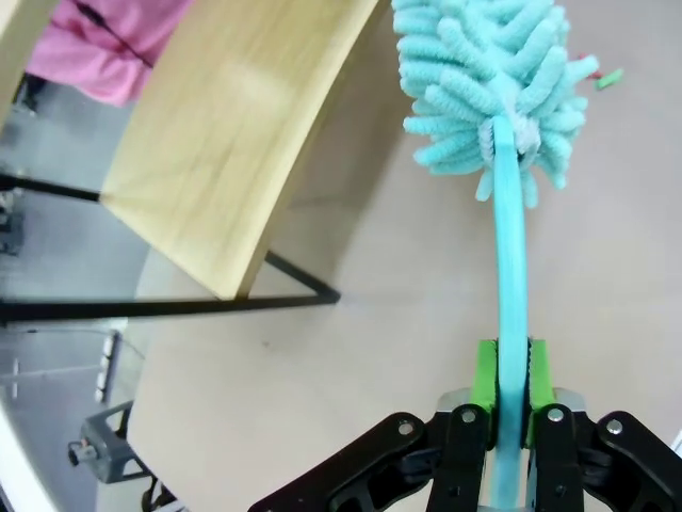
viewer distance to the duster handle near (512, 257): 12.6 cm
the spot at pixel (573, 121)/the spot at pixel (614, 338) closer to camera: the spot at pixel (573, 121)
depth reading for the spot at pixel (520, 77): 13.6 cm
